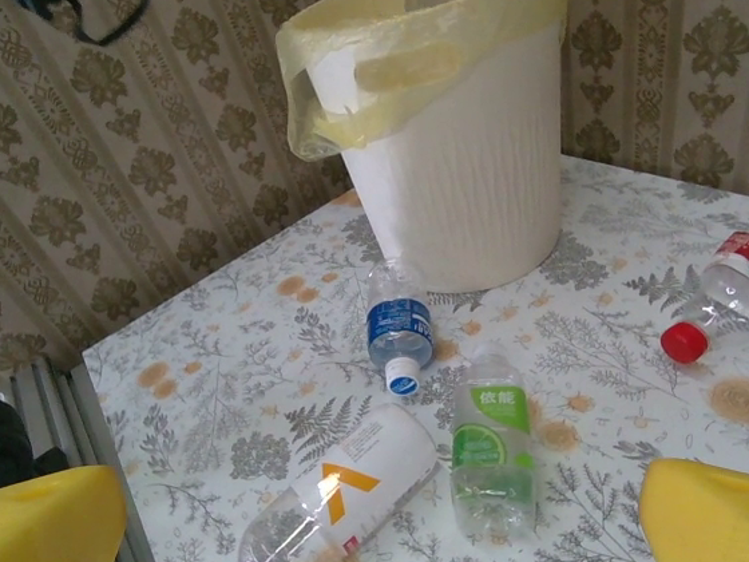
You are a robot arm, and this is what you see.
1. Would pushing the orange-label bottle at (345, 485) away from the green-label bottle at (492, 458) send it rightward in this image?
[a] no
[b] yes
a
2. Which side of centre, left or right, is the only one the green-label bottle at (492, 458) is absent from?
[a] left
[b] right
a
